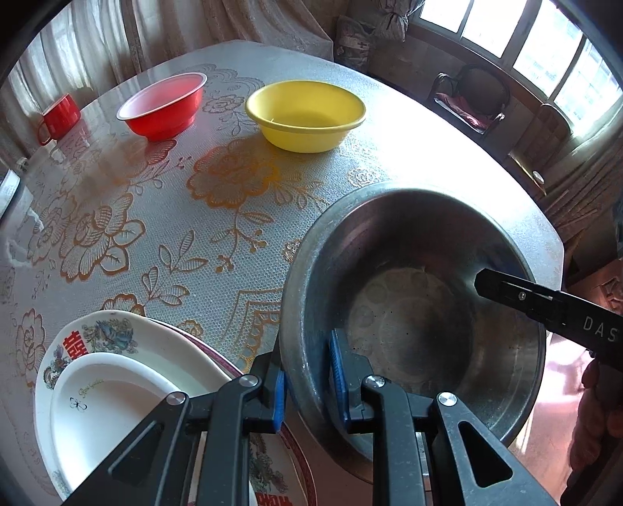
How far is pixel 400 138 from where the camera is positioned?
0.785 ft

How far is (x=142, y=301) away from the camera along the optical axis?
0.141 m

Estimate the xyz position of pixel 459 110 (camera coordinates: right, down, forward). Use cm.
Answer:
(106.5, -115.2, 116.4)

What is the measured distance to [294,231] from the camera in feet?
0.567

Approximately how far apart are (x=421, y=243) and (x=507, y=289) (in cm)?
7.0

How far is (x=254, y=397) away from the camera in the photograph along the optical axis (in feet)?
0.247

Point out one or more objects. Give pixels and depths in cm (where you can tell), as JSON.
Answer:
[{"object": "yellow bowl", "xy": [306, 115], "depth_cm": 22.9}, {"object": "red mug", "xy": [58, 117]}, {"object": "chair", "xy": [471, 97], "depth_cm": 119.4}, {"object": "red bowl", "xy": [164, 105]}, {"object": "steel bowl", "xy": [409, 311], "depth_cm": 15.5}]

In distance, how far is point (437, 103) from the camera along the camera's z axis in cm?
118.5

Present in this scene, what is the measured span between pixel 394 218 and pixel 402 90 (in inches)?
97.03

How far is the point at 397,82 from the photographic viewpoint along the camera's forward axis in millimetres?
1667

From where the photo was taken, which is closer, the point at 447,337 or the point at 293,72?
the point at 447,337

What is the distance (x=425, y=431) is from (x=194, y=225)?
19.1 centimetres

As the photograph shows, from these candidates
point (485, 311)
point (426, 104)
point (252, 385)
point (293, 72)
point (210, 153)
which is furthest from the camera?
point (426, 104)

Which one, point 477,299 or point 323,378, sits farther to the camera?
point 477,299

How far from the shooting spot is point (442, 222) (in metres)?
0.142

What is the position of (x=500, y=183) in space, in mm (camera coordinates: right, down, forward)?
(267, -123, 239)

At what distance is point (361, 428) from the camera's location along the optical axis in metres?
0.067

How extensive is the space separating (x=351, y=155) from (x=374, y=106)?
0.136 metres
